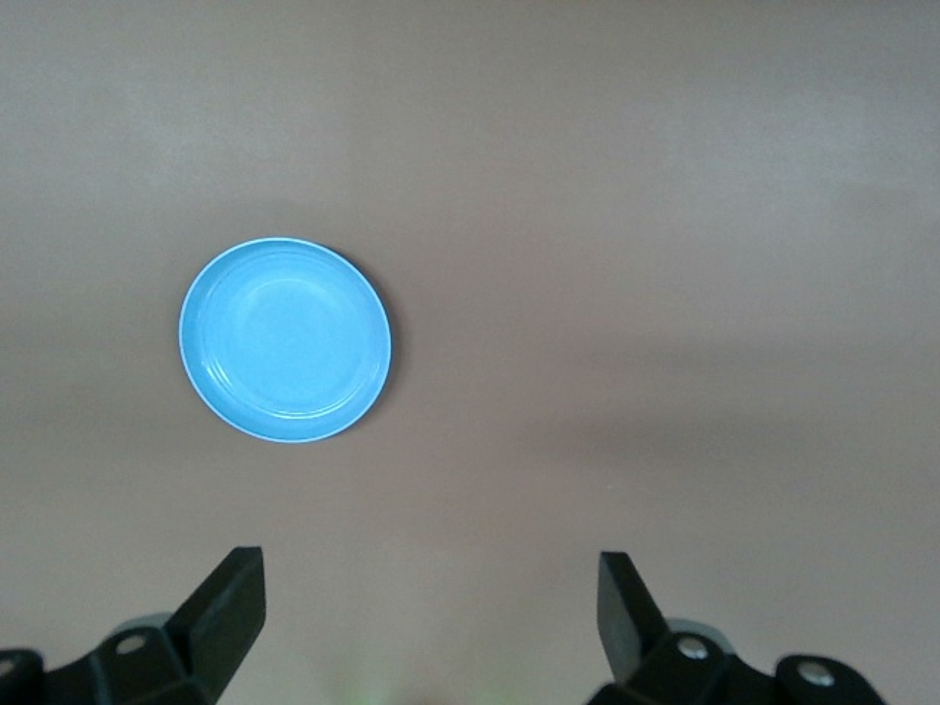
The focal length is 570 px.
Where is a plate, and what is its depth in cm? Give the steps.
Location: (285, 337)
Edges: (179, 340), (389, 340)
Size in pixels = 389 - 179 = 210 px
Actual size ≈ 19.7 cm
Distance from the camera = focal length × actual size / size in pixels = 570 × 19.7 / 210 = 53.5 cm
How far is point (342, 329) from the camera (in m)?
0.551
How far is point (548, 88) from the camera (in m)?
0.513
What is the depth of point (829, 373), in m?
0.589
